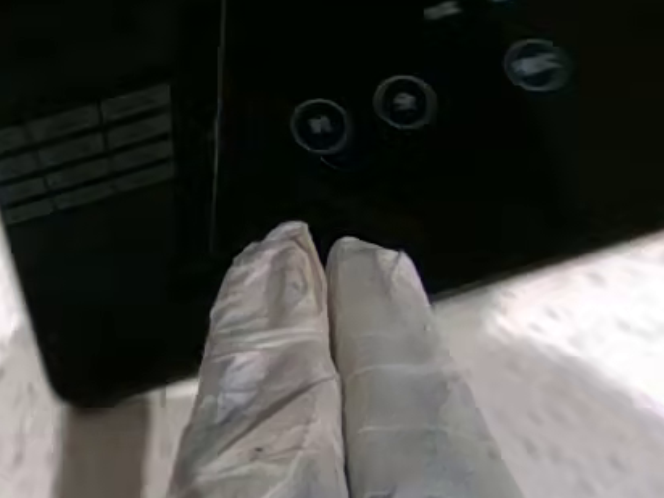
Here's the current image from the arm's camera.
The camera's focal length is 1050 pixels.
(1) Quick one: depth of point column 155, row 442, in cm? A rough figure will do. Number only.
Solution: 21
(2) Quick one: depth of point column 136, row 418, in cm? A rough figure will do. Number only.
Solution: 21
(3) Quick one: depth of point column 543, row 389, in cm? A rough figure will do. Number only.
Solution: 22
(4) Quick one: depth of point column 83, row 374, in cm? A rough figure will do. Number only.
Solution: 21
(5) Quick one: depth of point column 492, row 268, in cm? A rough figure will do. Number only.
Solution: 23
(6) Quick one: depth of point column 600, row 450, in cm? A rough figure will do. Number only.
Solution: 22
